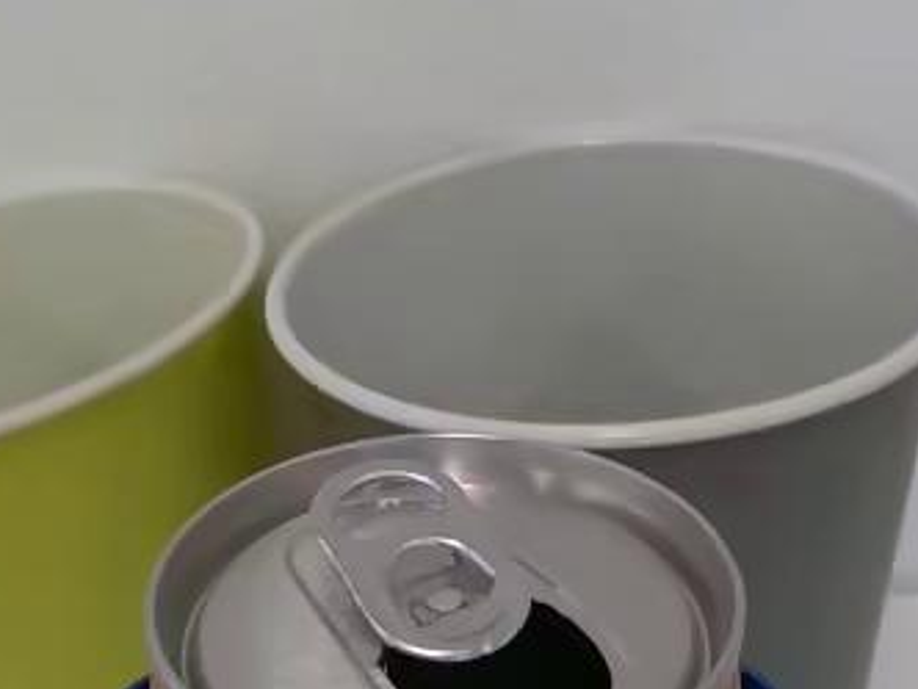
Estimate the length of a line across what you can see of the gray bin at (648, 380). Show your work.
Physical size ≈ 20.3 cm
Edge pixels: (398, 183), (909, 493)
Size in the image = √((909 - 398)² + (493 - 183)²) = 598 px
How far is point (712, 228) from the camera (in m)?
0.41
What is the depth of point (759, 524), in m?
0.27
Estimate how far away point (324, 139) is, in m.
0.44
